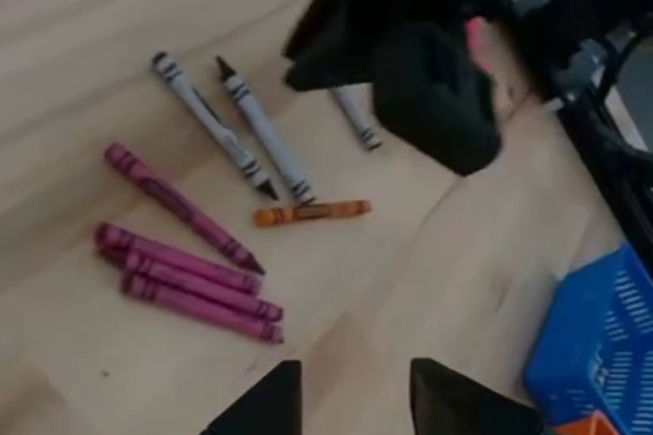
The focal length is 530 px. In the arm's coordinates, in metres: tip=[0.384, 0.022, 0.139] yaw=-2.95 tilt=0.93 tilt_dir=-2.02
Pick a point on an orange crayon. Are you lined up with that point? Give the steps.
Orange crayon: at (274, 217)
Spot straight below the gripper: (122, 431)
Offset right in the picture ≈ 0.061 m
Offset up in the picture ≈ 0.110 m
Picture right, in the arm's axes = (cos(yaw), sin(yaw)) = (cos(-2.95), sin(-2.95)) = (-0.982, -0.190)
Picture up, in the arm's axes = (-sin(yaw), cos(yaw)) = (0.190, -0.982)
Move = offset right × picture right + offset up × picture up = 0.061 × (-0.982, -0.190) + 0.110 × (0.190, -0.982) = (-0.039, -0.120) m
New position = tip + move = (0.384, 0.022) + (-0.039, -0.120) = (0.345, -0.098) m
Length of the move = √((-0.039)² + (-0.120)²) = 0.126 m
Lined up (within 0.02 m)? 0.126 ≥ 0.02, so no
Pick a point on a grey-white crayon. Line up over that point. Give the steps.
Grey-white crayon: at (235, 83)
Spot straight below the gripper: (122, 431)
Offset right in the picture ≈ 0.032 m
Offset up in the picture ≈ 0.180 m
Picture right, in the arm's axes = (cos(yaw), sin(yaw)) = (cos(-2.95), sin(-2.95)) = (-0.982, -0.190)
Picture up, in the arm's axes = (-sin(yaw), cos(yaw)) = (0.190, -0.982)
Move = offset right × picture right + offset up × picture up = 0.032 × (-0.982, -0.190) + 0.180 × (0.190, -0.982) = (0.003, -0.183) m
New position = tip + move = (0.384, 0.022) + (0.003, -0.183) = (0.387, -0.161) m
Length of the move = √(0.003² + (-0.183)²) = 0.183 m
Already lined up (within 0.02 m)? 0.183 ≥ 0.02, so no
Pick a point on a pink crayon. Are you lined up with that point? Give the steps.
Pink crayon: at (116, 241)
Spot straight below the gripper: (122, 431)
Offset right in the picture ≈ -0.016 m
Offset up in the picture ≈ 0.076 m
Picture right, in the arm's axes = (cos(yaw), sin(yaw)) = (cos(-2.95), sin(-2.95)) = (-0.982, -0.190)
Picture up, in the arm's axes = (-sin(yaw), cos(yaw)) = (0.190, -0.982)
Move = offset right × picture right + offset up × picture up = -0.016 × (-0.982, -0.190) + 0.076 × (0.190, -0.982) = (0.030, -0.072) m
New position = tip + move = (0.384, 0.022) + (0.030, -0.072) = (0.414, -0.050) m
Length of the move = √(0.030² + (-0.072)²) = 0.078 m
Lined up (within 0.02 m)? 0.078 ≥ 0.02, so no
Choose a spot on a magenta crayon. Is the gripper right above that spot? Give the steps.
Magenta crayon: at (126, 163)
Spot straight below the gripper: (122, 431)
Offset right in the picture ≈ -0.017 m
Offset up in the picture ≈ 0.114 m
Picture right, in the arm's axes = (cos(yaw), sin(yaw)) = (cos(-2.95), sin(-2.95)) = (-0.982, -0.190)
Picture up, in the arm's axes = (-sin(yaw), cos(yaw)) = (0.190, -0.982)
Move = offset right × picture right + offset up × picture up = -0.017 × (-0.982, -0.190) + 0.114 × (0.190, -0.982) = (0.038, -0.109) m
New position = tip + move = (0.384, 0.022) + (0.038, -0.109) = (0.422, -0.087) m
Length of the move = √(0.038² + (-0.109)²) = 0.115 m
Lined up (within 0.02 m)? 0.115 ≥ 0.02, so no
